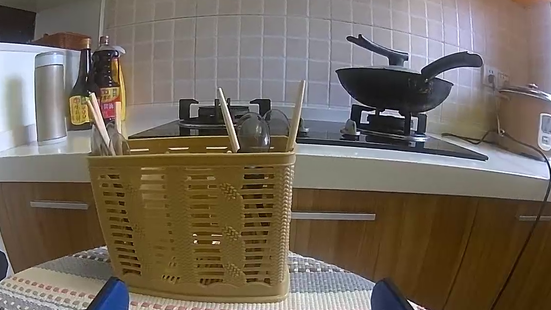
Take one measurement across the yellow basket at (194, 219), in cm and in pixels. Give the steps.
Real span ≈ 16.6 cm
Edges: (191, 137), (191, 299)
Span in pixels = 299 − 137 = 162 px
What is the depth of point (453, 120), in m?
0.95
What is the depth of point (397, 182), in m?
0.42
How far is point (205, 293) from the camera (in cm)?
28.3
